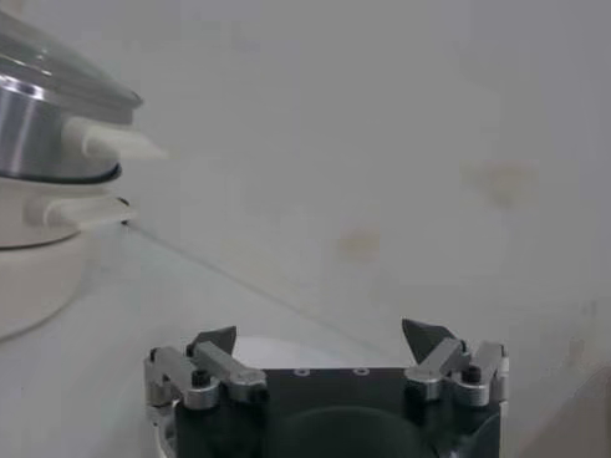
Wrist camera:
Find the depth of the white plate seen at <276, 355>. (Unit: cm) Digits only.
48.0
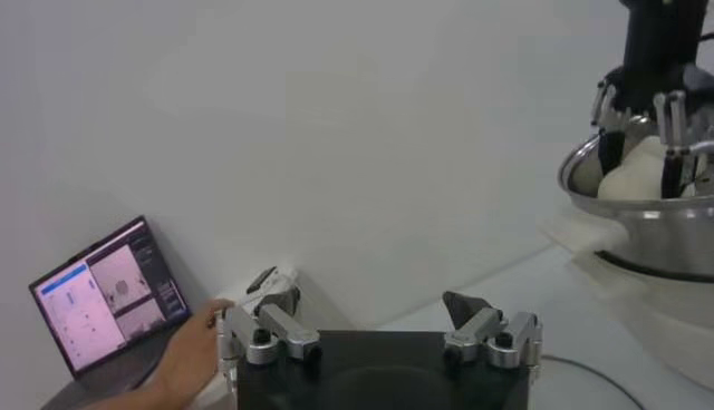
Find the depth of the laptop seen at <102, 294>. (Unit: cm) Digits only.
81.9
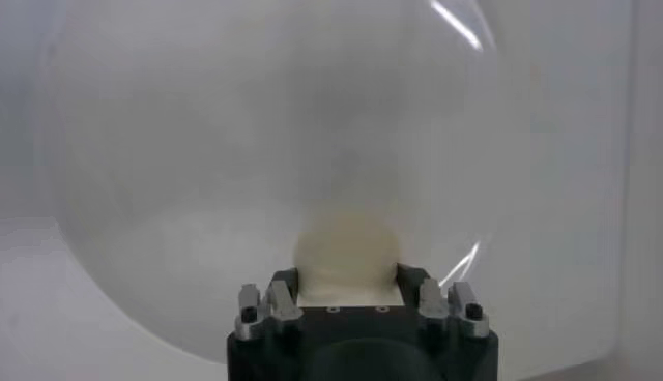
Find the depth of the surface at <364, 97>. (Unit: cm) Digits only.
26.1
